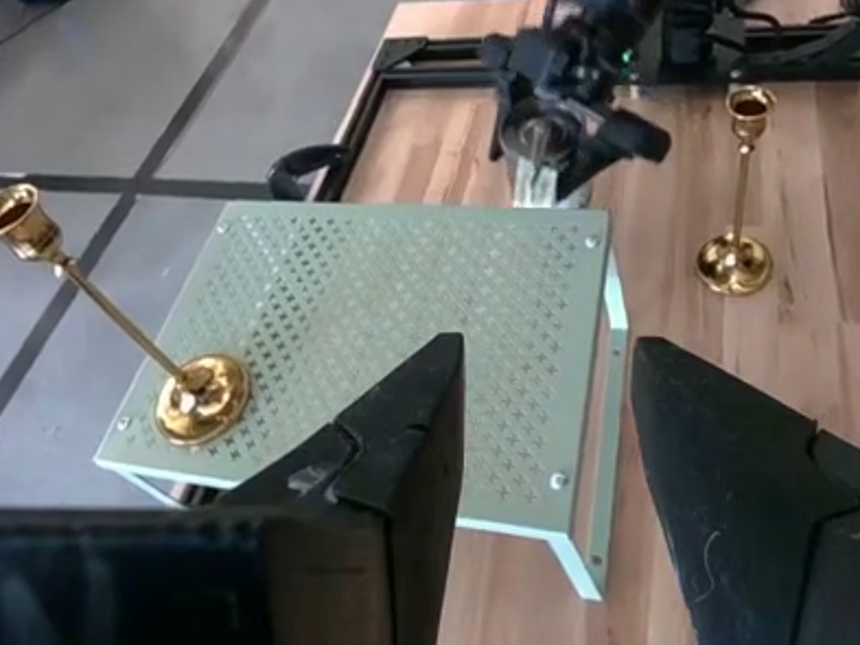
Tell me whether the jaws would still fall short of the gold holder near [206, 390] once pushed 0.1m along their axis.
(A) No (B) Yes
(B) Yes

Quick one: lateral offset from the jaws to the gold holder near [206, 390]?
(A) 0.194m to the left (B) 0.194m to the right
(A) 0.194m to the left

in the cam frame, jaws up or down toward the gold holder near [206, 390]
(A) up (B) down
(B) down

